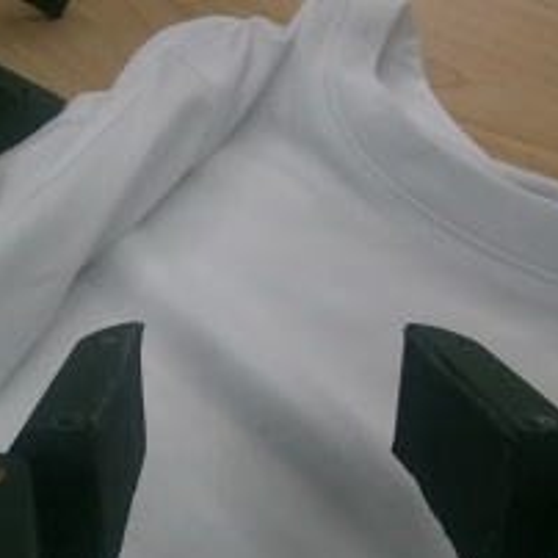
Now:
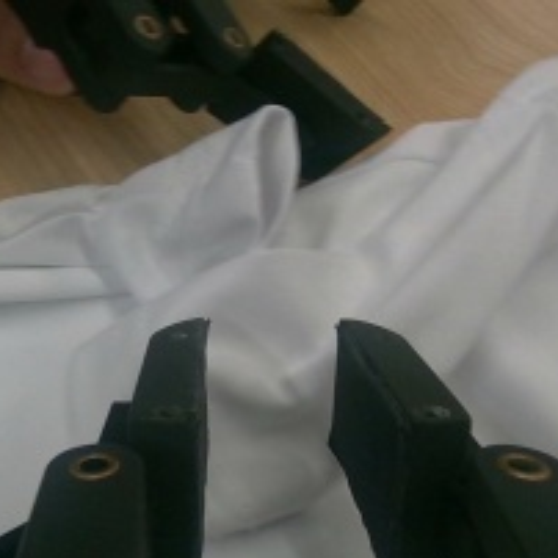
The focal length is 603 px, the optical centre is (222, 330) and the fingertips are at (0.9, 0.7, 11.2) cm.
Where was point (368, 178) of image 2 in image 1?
[35, 143]
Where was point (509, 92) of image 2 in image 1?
[140, 54]
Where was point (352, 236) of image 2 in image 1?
[23, 191]
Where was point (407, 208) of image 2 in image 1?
[62, 162]
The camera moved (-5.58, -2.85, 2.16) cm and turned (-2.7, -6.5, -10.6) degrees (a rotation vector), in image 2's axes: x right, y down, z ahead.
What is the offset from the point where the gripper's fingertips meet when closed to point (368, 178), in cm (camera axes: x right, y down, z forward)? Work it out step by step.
Match in image 1: (35, 143)
Lens distortion: small
With the camera's turn undone = (35, 143) rotated by (2.7, 6.5, 10.6) degrees = (144, 92)
Parallax in x = 144 - 368 = -224 px
Pixels from centre = 144 - 222 = -78 px
Depth = (focal length * move right - pixels from centre * move ahead) / parallax = (603 * (-5.58) - (-78) * 2.16) / (-224) = (-3364.74 - (-168.48)) / (-224) = -3196.26 / (-224) = 14.3 cm
Right of the camera = (x - centre x) * depth / focal length = (368 - 222) * 14.3 / 603 = 3.5 cm
Down from the camera = (y - centre y) * depth / focal length = (178 - 330) * 14.3 / 603 = -3.6 cm
From the fingertips = (right, down, depth) - fingertips = (3.5, -3.6, 14.3) - (0.9, 0.7, 11.2) = (2.6, -4.3, 3.1) cm
Between the fingers? no
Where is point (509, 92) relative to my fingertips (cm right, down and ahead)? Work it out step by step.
Match in image 1: (140, 54)
Lens distortion: small
With the camera's turn undone = (140, 54) rotated by (2.7, 6.5, 10.6) degrees = (263, 16)
Parallax in x = 263 - 509 = -246 px
Pixels from centre = 263 - 222 = 41 px
Depth = (focal length * move right - pixels from centre * move ahead) / parallax = (603 * (-5.58) - 41 * 2.16) / (-246) = (-3364.74 - 88.56) / (-246) = -3453.3 / (-246) = 14.0 cm
Right of the camera = (x - centre x) * depth / focal length = (509 - 222) * 14.0 / 603 = 6.7 cm
Down from the camera = (y - centre y) * depth / focal length = (92 - 330) * 14.0 / 603 = -5.5 cm
From the fingertips = (right, down, depth) - fingertips = (6.7, -5.5, 14.0) - (0.9, 0.7, 11.2) = (5.8, -6.2, 2.8) cm
Between the fingers? no
